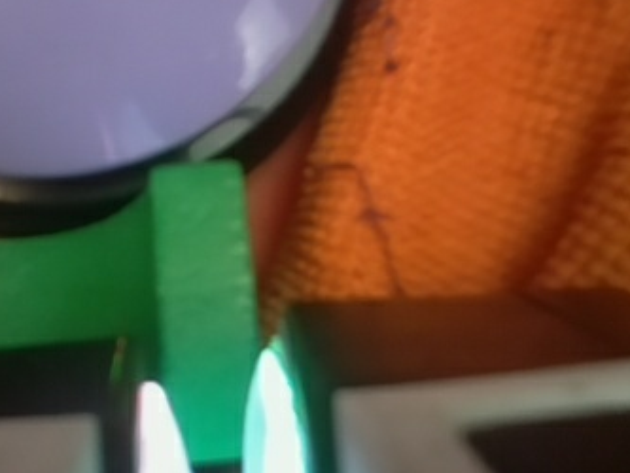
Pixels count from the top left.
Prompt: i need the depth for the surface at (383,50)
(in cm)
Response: about 7.8 cm

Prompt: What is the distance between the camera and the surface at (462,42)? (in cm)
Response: about 7.8 cm

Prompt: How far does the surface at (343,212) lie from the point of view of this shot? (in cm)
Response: about 7.9 cm

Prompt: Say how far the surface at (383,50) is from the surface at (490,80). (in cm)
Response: about 1.4 cm

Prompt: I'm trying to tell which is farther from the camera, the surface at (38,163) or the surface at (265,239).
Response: the surface at (265,239)

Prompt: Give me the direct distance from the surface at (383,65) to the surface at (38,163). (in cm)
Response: about 4.3 cm

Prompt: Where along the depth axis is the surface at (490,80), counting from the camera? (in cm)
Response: about 7.9 cm

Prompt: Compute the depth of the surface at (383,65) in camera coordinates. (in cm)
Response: about 7.8 cm

